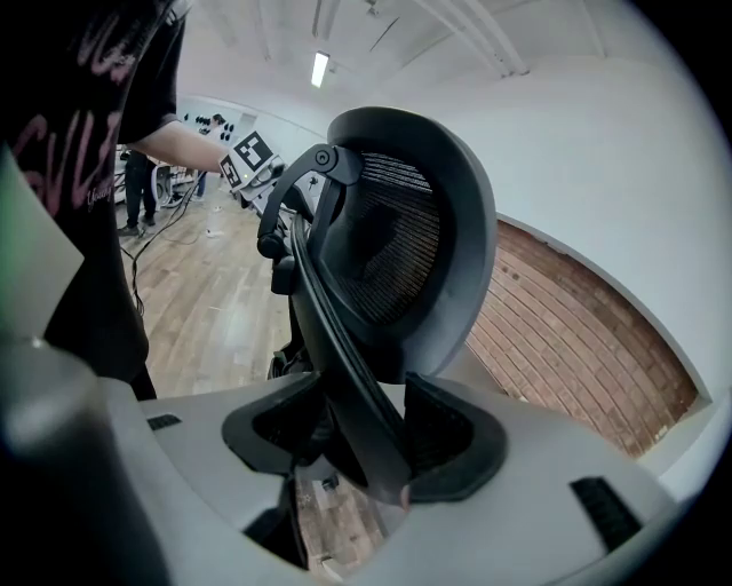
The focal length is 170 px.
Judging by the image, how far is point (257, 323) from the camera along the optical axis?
1170mm

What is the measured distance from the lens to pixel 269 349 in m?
1.057

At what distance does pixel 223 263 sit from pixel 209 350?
101.6cm

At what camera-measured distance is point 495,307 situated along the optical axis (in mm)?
812

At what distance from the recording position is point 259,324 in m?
1.166

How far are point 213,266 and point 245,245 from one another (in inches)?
25.01

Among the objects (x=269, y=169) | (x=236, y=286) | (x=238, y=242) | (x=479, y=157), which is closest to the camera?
(x=269, y=169)

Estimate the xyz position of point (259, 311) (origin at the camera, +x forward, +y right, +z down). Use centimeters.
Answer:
(125.4, -86.1, 16.6)

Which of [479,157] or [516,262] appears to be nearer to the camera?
[516,262]

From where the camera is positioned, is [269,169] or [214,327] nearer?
[269,169]

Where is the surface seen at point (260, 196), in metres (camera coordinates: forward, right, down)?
(0.258, -0.190, -0.170)

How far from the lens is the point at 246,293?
4.368ft

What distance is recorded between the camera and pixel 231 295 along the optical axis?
4.019ft

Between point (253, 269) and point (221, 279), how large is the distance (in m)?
0.376

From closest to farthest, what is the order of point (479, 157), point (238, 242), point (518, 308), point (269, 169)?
1. point (269, 169)
2. point (518, 308)
3. point (479, 157)
4. point (238, 242)

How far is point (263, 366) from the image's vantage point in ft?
3.095

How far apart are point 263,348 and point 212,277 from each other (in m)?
0.873

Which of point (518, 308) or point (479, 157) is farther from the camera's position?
point (479, 157)

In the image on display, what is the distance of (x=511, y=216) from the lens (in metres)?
0.700

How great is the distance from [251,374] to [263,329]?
376mm

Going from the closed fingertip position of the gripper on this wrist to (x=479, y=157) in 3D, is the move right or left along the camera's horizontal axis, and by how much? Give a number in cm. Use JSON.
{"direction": "right", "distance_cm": 77.6}

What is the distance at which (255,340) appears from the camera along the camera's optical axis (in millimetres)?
1052

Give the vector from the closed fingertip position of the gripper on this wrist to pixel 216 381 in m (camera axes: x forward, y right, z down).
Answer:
(0.612, -0.826, 0.452)

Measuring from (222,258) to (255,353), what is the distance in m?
1.207

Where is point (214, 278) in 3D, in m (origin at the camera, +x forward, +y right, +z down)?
(1.248, -1.352, -0.111)

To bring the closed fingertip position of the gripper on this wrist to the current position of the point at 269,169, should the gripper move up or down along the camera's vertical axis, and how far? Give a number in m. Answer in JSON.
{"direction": "up", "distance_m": 0.261}

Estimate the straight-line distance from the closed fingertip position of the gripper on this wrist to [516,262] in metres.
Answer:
1.054
